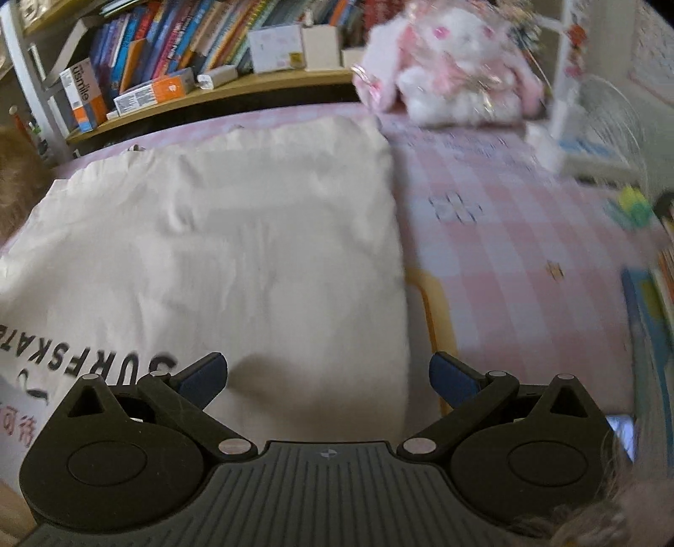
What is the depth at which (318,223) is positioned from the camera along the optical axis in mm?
242

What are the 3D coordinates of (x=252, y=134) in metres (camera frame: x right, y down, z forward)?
(-0.084, -0.165, 0.325)

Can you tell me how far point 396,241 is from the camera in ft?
0.736

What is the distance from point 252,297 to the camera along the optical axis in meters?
0.202

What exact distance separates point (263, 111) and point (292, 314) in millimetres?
347

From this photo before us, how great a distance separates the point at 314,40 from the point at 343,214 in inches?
12.75

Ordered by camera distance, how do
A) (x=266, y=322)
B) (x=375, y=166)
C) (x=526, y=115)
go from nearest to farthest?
1. (x=266, y=322)
2. (x=375, y=166)
3. (x=526, y=115)

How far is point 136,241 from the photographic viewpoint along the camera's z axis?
0.250 meters

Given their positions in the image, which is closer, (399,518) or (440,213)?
(399,518)

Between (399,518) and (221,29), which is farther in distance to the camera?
(221,29)

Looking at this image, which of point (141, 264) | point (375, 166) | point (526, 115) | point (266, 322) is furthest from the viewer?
point (526, 115)

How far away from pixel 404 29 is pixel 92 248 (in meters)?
0.421

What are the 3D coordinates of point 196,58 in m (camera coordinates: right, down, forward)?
(-0.228, -0.388, 0.415)

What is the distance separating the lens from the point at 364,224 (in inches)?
9.34

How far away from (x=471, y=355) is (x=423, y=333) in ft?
0.107

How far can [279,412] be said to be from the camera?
155 mm

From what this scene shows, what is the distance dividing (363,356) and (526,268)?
140mm

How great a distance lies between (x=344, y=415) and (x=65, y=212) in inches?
17.13

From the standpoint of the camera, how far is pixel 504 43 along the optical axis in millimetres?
258

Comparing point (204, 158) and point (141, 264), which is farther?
point (204, 158)

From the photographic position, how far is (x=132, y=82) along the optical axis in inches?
16.61

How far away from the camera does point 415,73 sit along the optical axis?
29.4 cm

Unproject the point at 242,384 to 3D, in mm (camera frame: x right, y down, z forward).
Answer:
(-47, 59, 165)
